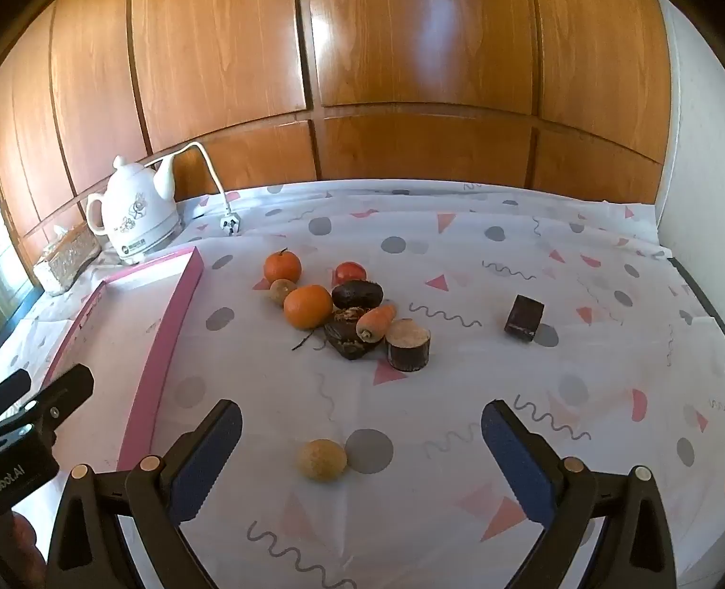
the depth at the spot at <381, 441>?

Close to 16.2 cm.

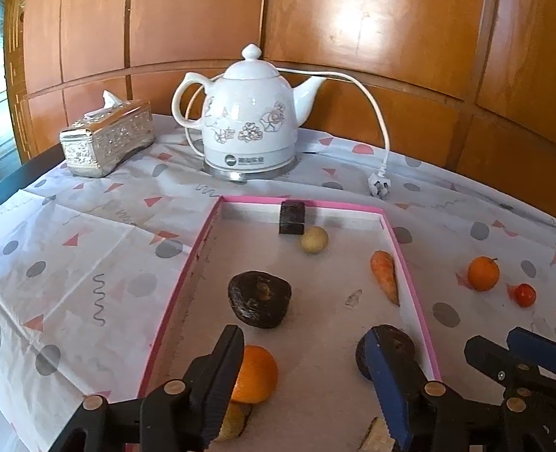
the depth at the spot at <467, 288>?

Close to 25.1 cm.

